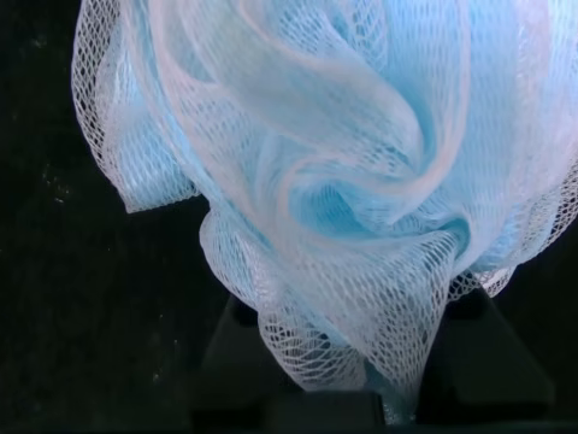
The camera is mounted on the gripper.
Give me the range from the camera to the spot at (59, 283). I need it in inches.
Approximately 5.0 inches.
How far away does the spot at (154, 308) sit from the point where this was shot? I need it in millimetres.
Approximately 132 millimetres.
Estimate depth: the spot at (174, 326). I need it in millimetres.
Approximately 133 millimetres.
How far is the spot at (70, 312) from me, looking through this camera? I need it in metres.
Approximately 0.127 metres.
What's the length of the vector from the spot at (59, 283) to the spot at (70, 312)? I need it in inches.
Approximately 0.4 inches.
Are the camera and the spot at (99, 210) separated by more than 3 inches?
Yep.
